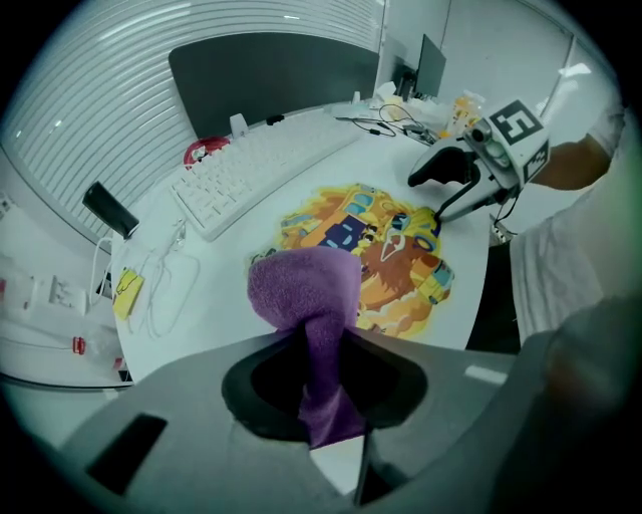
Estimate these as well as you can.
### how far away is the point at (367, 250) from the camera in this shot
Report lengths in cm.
15.9 cm.

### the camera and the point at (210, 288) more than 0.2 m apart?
Nope.

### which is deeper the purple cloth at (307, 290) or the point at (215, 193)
The point at (215, 193).

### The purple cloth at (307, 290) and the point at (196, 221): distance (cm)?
16.0 cm.

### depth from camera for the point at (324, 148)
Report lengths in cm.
22.7 cm.

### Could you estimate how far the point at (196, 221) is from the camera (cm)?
14.6 cm.

